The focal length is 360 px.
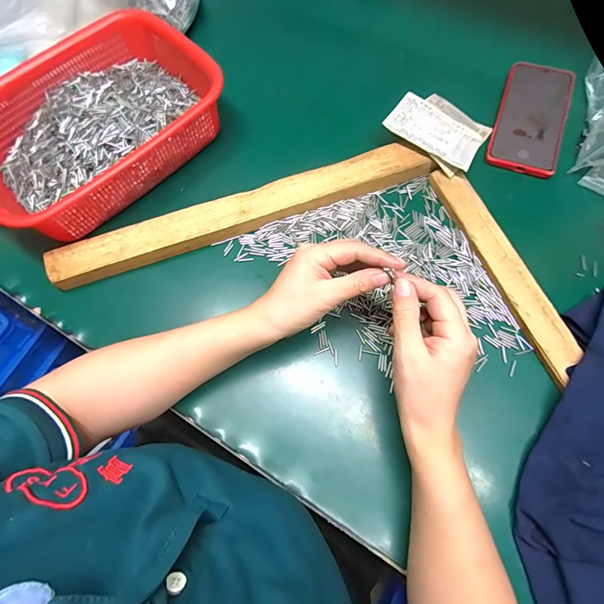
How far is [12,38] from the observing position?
50.4 cm

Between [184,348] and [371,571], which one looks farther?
[371,571]

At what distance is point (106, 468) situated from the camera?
0.241 m

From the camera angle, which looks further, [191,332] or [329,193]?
[329,193]

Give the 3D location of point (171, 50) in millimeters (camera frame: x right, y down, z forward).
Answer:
(-165, -317, 456)

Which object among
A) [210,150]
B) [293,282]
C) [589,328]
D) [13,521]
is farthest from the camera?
[210,150]

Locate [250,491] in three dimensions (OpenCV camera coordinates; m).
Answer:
(-0.038, 0.139, 0.265)

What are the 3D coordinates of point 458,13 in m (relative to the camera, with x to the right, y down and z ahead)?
(0.245, -0.451, 0.563)

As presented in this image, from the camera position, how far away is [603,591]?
0.898 feet

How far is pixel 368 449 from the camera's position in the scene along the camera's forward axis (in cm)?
33.5

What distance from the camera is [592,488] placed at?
304mm

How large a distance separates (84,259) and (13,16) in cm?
41.0

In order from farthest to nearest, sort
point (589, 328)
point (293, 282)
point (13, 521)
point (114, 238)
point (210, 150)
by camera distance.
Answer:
point (210, 150) → point (114, 238) → point (589, 328) → point (293, 282) → point (13, 521)

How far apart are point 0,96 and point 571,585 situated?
0.735 m

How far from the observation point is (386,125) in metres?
0.415

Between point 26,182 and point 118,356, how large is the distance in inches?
10.92

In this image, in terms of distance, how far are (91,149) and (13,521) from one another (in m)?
0.370

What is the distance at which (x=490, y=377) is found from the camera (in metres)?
0.353

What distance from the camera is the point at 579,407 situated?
319 millimetres

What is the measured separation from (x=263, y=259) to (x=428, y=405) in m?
0.234

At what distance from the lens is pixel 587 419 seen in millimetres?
317

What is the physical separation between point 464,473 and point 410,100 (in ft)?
1.362

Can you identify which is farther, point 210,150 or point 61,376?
point 210,150
